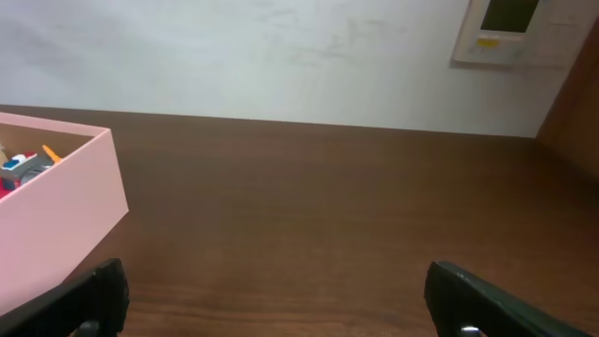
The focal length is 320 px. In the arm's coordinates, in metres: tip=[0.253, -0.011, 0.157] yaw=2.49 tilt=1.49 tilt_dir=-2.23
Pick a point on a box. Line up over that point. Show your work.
Box: at (34, 233)
Going straight down, the gripper lands: below the picture
Offset right in the picture ≈ -0.181 m
Offset up in the picture ≈ 0.115 m
Picture right, in the arm's axes = (cos(yaw), sin(yaw)) = (cos(2.49), sin(2.49)) = (-0.795, 0.606)
Picture up, in the arm's axes = (-sin(yaw), cos(yaw)) = (-0.606, -0.795)
Move = offset right × picture right + offset up × picture up = -0.181 × (-0.795, 0.606) + 0.115 × (-0.606, -0.795) = (0.074, -0.201) m
Goal = tip + move = (0.253, -0.011) + (0.074, -0.201) = (0.327, -0.212) m
Length of the move = √(0.074² + (-0.201)²) = 0.214 m
Lined up already (within 0.02 m)? 0.214 ≥ 0.02, so no
